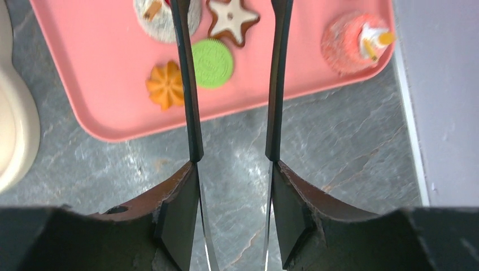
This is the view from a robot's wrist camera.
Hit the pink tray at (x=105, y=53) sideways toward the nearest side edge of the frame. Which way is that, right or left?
Left

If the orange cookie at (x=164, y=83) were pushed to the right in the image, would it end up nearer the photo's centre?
Yes

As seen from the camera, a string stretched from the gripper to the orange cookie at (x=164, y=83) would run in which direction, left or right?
Left

